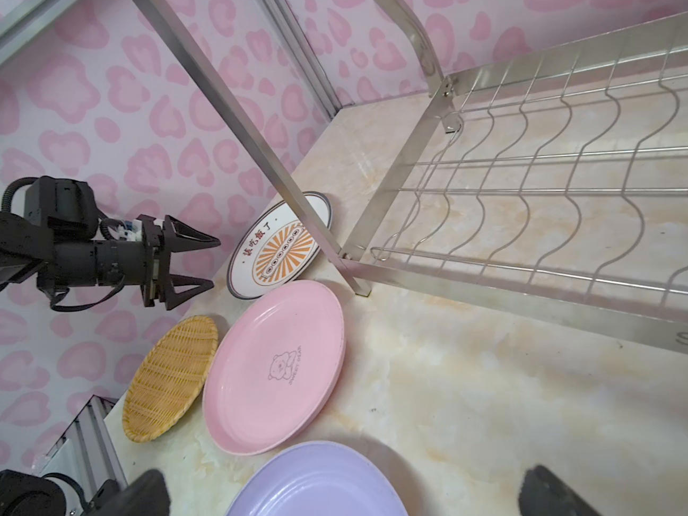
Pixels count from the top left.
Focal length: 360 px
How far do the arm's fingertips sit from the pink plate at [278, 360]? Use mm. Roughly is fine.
Approximately 351 mm
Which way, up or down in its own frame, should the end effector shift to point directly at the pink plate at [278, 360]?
Down
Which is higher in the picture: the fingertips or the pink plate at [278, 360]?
The pink plate at [278, 360]
